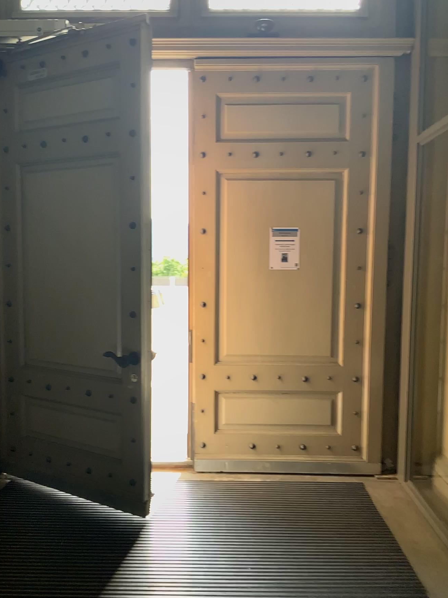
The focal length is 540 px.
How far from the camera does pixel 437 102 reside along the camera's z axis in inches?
141

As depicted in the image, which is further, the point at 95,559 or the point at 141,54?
the point at 141,54

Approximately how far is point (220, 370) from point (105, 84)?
2.02m

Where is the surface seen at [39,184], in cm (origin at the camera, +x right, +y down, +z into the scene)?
(-121, -75, 357)

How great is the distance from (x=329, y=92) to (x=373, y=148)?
0.48 metres

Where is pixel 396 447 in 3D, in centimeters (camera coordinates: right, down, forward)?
(122, 105, 385)

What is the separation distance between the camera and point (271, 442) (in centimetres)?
395

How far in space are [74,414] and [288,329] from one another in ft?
5.13

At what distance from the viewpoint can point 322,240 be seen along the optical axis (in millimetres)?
3826

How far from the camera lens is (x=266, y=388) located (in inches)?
154

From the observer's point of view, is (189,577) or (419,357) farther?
(419,357)

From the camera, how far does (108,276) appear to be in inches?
131

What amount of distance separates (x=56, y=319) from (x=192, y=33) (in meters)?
2.12

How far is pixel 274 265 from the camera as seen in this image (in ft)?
12.6

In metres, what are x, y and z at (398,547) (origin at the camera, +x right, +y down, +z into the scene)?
(0.94, 1.33, 2.91)

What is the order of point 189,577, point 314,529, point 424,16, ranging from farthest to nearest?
point 424,16 > point 314,529 > point 189,577

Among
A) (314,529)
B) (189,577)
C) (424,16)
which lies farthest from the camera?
(424,16)

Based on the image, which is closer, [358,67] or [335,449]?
[358,67]

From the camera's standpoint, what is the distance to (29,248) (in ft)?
12.0

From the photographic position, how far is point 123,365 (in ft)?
10.7

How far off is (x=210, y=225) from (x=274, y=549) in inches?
83.1

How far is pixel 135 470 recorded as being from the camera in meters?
3.26

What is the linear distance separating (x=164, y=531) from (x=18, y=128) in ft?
8.92
